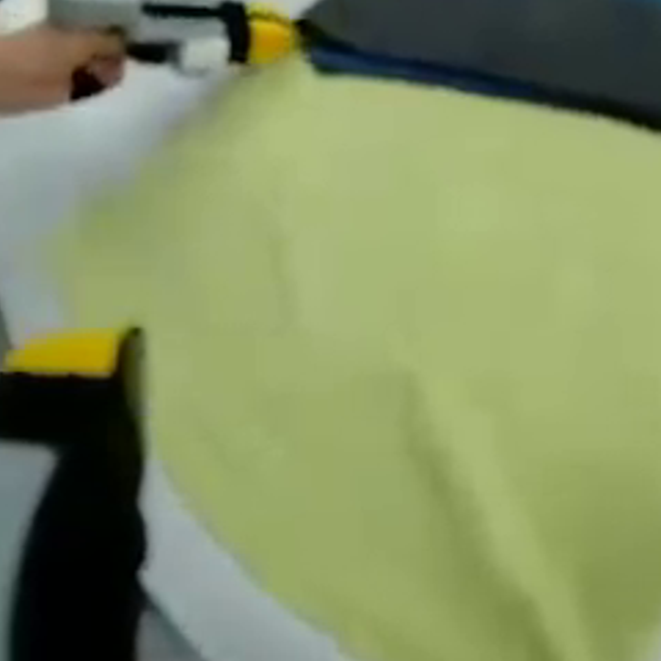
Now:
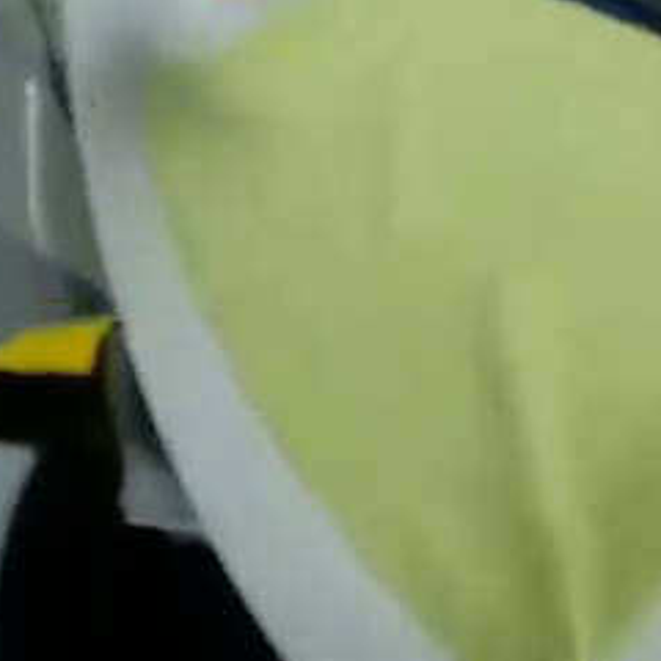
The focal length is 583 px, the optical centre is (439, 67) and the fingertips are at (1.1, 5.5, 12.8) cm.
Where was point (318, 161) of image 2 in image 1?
[220, 292]
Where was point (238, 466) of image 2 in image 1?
[193, 574]
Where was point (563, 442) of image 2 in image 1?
[515, 511]
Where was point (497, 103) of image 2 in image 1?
[380, 204]
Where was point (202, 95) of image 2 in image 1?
[100, 244]
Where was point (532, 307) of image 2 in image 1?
[452, 391]
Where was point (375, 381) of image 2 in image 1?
[319, 488]
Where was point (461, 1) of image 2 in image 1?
[332, 109]
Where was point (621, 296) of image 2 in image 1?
[533, 366]
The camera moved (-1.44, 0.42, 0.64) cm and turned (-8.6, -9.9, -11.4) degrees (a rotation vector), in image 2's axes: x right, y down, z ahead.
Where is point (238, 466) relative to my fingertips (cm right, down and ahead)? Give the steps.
Match in image 1: (193, 574)
Lens distortion: too large to triangulate
Estimated depth ≈ 15.4 cm
Right of the camera ≈ -6.8 cm
Down from the camera ≈ 13.5 cm
Offset = (right, down, depth) − fingertips = (-6.8, 13.5, 15.4) − (1.1, 5.5, 12.8) = (-7.9, 8.0, 2.6) cm
Between the fingers? no
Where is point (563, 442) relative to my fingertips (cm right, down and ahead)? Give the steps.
Match in image 1: (515, 511)
Lens distortion: too large to triangulate
Estimated depth ≈ 13.7 cm
Right of the camera ≈ 3.5 cm
Down from the camera ≈ 10.5 cm
Offset = (right, down, depth) − fingertips = (3.5, 10.5, 13.7) − (1.1, 5.5, 12.8) = (2.4, 5.0, 0.9) cm
Between the fingers? no
